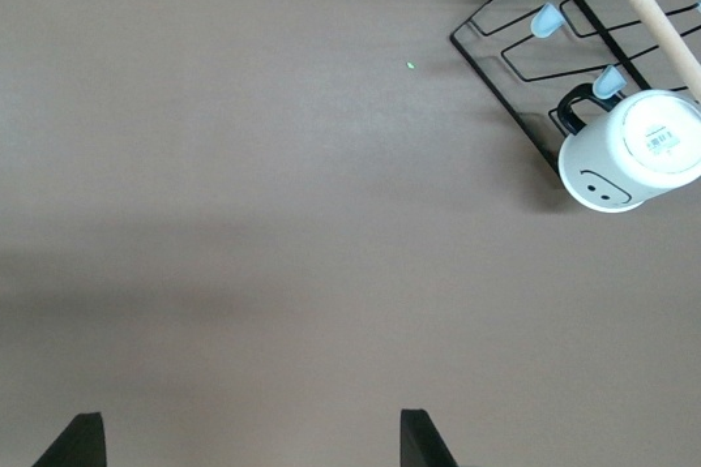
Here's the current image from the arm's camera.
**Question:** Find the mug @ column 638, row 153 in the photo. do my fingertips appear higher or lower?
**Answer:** lower

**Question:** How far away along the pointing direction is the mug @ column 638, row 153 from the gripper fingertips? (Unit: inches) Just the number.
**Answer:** 10.7

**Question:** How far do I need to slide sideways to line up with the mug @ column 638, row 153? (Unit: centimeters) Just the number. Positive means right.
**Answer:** 31.3

